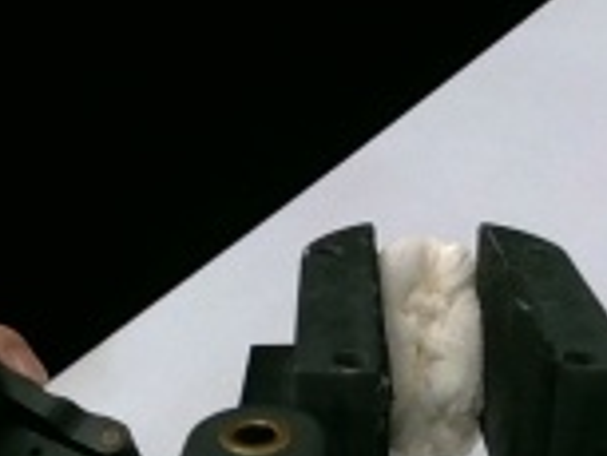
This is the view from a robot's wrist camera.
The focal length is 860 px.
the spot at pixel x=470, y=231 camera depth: 0.381 m
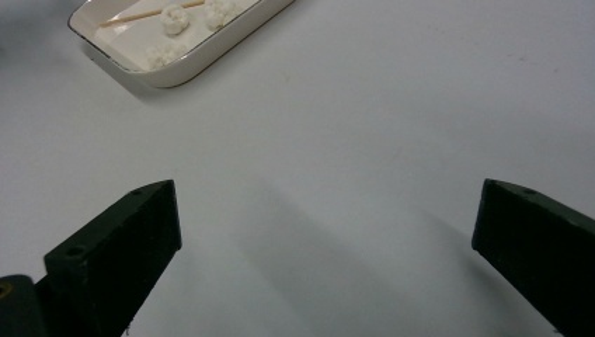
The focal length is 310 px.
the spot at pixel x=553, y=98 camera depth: 0.128 m
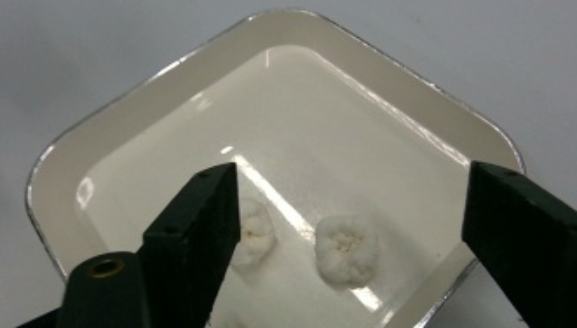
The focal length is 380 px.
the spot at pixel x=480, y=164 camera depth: 0.089 m
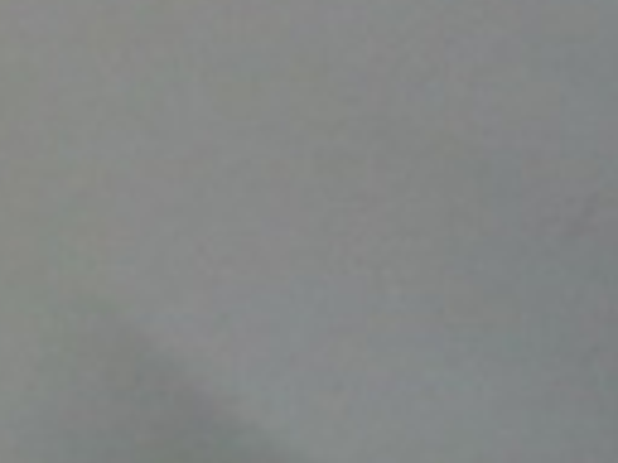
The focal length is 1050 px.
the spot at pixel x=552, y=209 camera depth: 0.132 m
